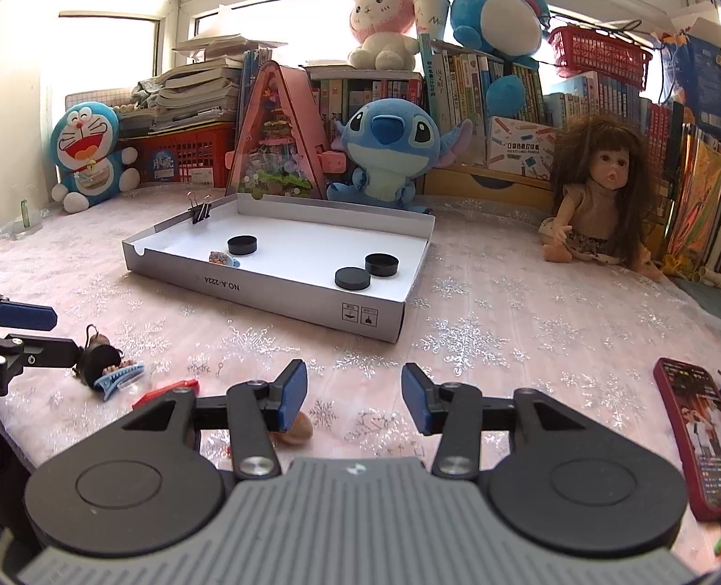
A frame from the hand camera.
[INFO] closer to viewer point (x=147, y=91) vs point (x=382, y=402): point (x=382, y=402)
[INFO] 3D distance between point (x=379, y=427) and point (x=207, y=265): 19.0 centimetres
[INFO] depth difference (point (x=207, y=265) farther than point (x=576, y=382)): 5.6 centimetres
